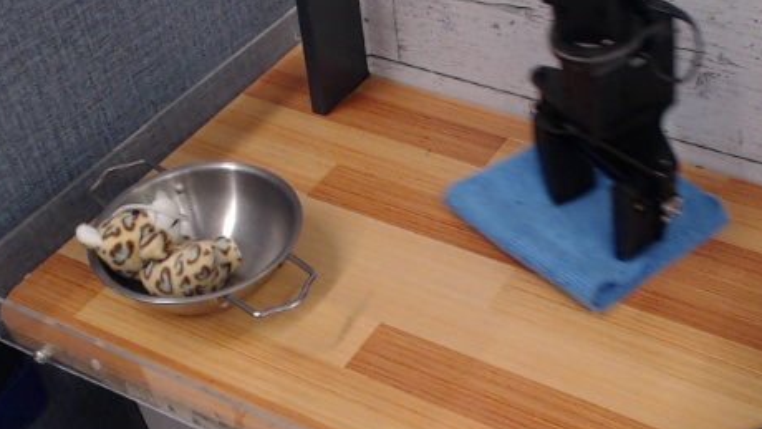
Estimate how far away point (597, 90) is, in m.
0.438
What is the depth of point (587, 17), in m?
0.419
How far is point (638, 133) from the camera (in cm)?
45.2
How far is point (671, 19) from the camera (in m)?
0.440
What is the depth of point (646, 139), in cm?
44.7
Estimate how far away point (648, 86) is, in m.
0.454
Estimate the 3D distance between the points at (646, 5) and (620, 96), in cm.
4.1
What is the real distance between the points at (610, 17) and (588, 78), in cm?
3.0
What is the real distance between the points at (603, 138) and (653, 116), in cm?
2.6
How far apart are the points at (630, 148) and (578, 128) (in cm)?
3.0
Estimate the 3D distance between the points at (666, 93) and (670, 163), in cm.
4.6
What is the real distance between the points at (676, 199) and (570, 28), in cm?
8.9
